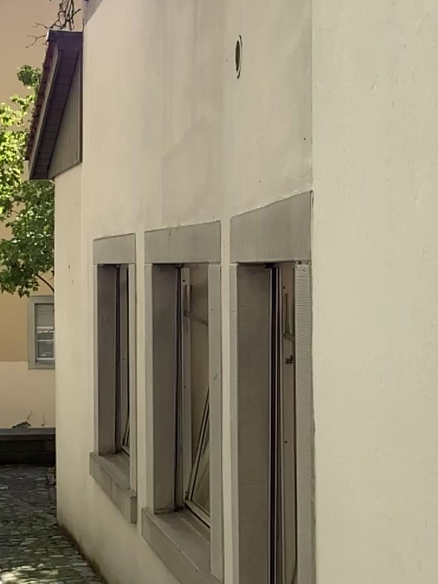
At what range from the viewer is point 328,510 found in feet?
6.62

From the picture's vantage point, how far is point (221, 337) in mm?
3353

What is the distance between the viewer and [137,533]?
481 cm

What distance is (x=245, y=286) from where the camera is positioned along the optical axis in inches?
130

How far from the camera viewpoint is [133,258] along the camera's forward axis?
4.89 metres

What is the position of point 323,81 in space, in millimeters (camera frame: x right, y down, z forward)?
(208, -419, 1989)

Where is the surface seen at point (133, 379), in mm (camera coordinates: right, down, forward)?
(-427, 434, 4915)

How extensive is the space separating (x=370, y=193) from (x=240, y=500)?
6.07 feet

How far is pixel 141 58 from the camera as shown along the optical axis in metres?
4.69

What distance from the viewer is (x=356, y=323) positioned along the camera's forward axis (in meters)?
1.80

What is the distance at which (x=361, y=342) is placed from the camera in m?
1.77

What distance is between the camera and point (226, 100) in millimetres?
3327

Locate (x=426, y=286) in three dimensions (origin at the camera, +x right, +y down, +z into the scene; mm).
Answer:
(292, -8, 1426)
